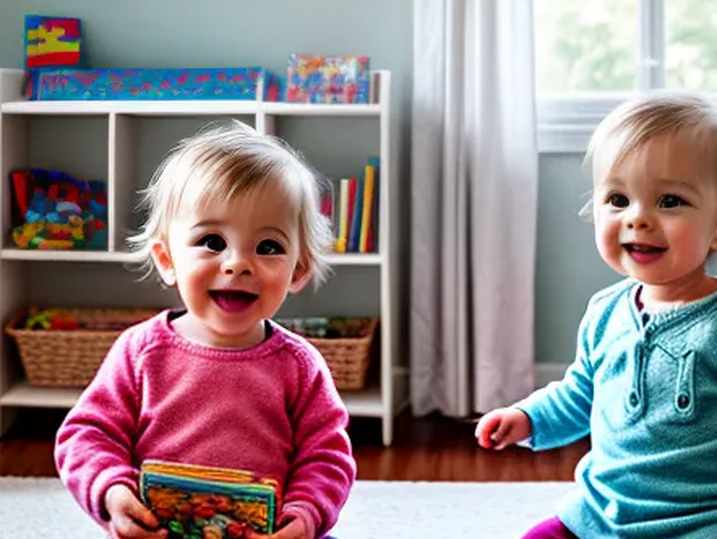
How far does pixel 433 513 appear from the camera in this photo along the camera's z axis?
2414 millimetres

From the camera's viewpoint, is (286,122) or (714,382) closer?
(714,382)

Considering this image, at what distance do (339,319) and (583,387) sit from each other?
1.40m

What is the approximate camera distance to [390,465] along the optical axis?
2809mm

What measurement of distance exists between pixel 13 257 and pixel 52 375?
313 millimetres

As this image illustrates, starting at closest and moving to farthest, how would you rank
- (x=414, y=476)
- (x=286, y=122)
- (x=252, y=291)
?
1. (x=252, y=291)
2. (x=414, y=476)
3. (x=286, y=122)

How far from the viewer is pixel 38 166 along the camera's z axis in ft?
11.2

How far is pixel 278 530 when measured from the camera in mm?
1657

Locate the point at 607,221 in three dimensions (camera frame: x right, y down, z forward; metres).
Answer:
(0.36, -0.07, 1.75)

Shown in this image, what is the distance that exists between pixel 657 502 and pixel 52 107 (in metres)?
1.92

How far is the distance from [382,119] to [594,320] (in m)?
1.24

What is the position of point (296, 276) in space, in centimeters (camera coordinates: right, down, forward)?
(-9, 1, 181)

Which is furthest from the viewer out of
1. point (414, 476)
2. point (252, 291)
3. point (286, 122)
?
point (286, 122)

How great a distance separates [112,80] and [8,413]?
89 centimetres

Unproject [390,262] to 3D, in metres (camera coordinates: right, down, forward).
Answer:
(0.08, -0.02, 3.03)

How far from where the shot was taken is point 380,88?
304cm

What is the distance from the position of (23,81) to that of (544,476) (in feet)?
5.52

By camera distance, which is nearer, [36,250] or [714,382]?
[714,382]

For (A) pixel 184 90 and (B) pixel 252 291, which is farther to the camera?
(A) pixel 184 90

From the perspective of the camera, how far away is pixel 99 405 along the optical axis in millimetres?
1778

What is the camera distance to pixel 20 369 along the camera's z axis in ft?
11.1

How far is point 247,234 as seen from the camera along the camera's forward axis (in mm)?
1707

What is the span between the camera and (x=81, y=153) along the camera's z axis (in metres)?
3.39
